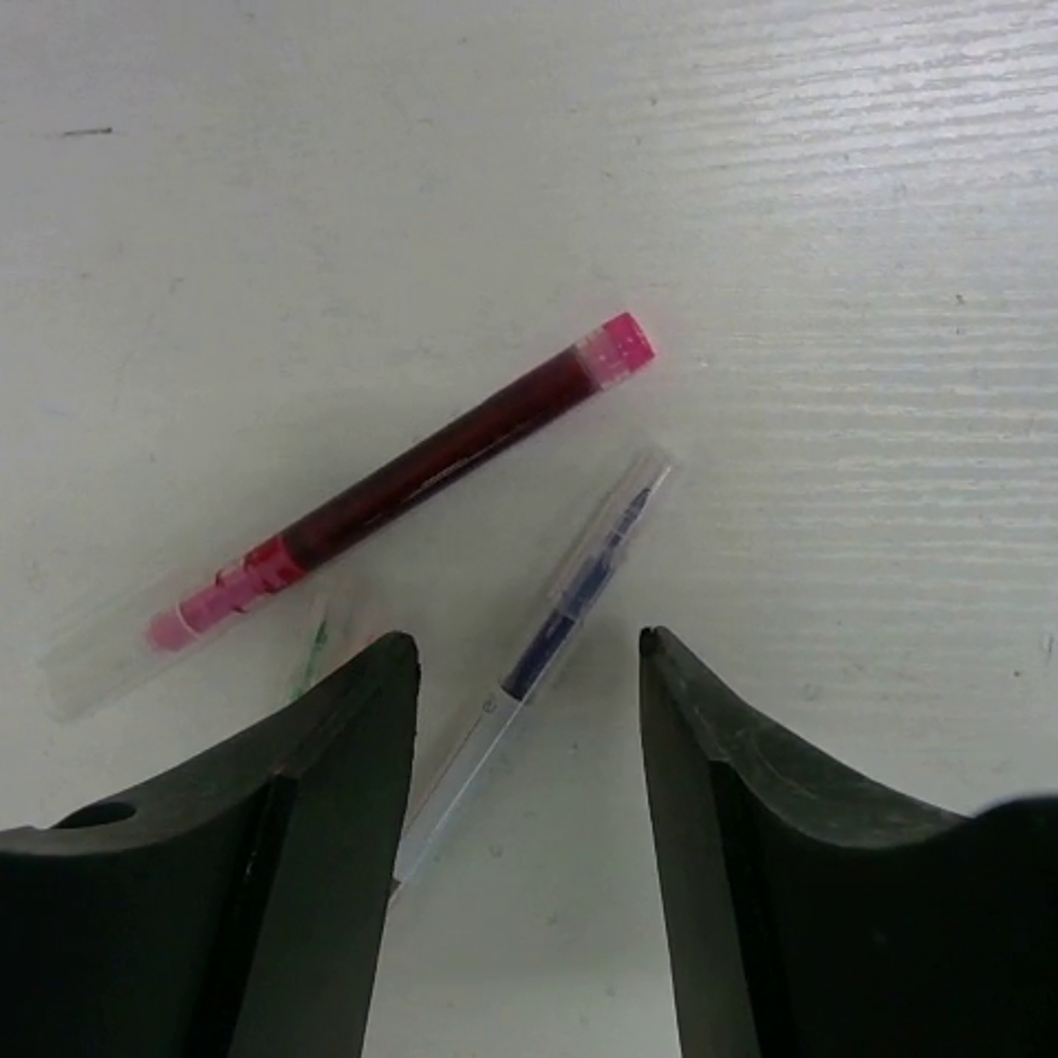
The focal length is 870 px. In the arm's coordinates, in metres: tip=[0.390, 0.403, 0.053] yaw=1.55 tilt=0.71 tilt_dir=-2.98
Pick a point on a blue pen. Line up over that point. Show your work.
Blue pen: at (580, 583)
Where the gripper would land: (544, 620)
Gap right in the picture ≈ 0.007 m
Gap up in the picture ≈ 0.007 m
Picture right, in the arm's axes = (cos(yaw), sin(yaw)) = (cos(1.55), sin(1.55)) = (0.021, 1.000)
Picture up, in the arm's axes = (-sin(yaw), cos(yaw)) = (-1.000, 0.021)
Move = gap right × picture right + gap up × picture up = 0.007 × (0.021, 1.000) + 0.007 × (-1.000, 0.021) = (-0.007, 0.007) m
New position = tip + move = (0.390, 0.403) + (-0.007, 0.007) = (0.383, 0.410) m
Distance to move = √((-0.007)² + 0.007²) = 0.010 m
Lined up to begin with (within 0.02 m)? 0.010 < 0.02, so yes
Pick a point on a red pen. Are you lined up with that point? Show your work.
Red pen: at (613, 351)
Where the gripper would land: (544, 620)
Gap right in the picture ≈ 0.014 m
Gap up in the picture ≈ 0.049 m
Picture right, in the arm's axes = (cos(yaw), sin(yaw)) = (cos(1.55), sin(1.55)) = (0.021, 1.000)
Picture up, in the arm's axes = (-sin(yaw), cos(yaw)) = (-1.000, 0.021)
Move = gap right × picture right + gap up × picture up = 0.014 × (0.021, 1.000) + 0.049 × (-1.000, 0.021) = (-0.049, 0.015) m
New position = tip + move = (0.390, 0.403) + (-0.049, 0.015) = (0.341, 0.418) m
Distance to move = √((-0.049)² + 0.015²) = 0.051 m
Lined up (within 0.02 m)? 0.051 ≥ 0.02, so no
